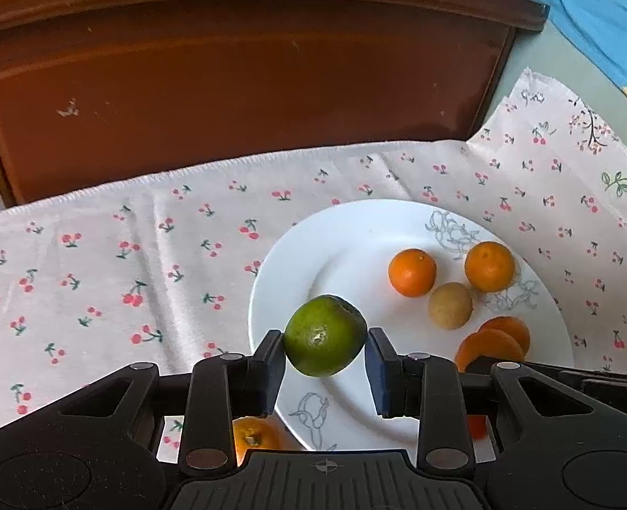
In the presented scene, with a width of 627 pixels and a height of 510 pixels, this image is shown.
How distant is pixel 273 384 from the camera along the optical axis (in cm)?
11.6

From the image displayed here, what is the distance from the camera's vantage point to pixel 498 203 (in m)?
0.340

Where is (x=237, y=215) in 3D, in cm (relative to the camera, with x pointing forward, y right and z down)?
(27.9, -5.2, -2.7)

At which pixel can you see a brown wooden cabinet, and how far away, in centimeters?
[229,81], 26.0 centimeters

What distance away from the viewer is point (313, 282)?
0.242 metres

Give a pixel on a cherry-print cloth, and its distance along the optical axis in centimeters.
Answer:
(81,279), 22.5 centimeters

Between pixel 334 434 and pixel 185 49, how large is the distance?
23.7cm

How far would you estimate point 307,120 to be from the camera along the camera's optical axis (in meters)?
0.313

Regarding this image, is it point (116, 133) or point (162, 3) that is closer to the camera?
point (162, 3)

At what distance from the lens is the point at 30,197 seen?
0.830ft

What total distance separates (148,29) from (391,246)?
0.212m

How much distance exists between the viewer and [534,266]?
0.963 feet

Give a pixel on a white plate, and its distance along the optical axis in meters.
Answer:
(361, 235), 0.273 meters

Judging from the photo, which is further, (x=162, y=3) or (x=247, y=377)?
(x=162, y=3)

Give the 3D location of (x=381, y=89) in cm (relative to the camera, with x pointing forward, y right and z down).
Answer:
(31.6, 5.6, -13.7)

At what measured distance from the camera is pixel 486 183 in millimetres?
355

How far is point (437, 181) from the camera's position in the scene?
342 millimetres

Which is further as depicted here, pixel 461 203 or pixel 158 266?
pixel 461 203

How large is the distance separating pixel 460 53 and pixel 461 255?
0.182 metres

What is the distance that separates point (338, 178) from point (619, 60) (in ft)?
0.869
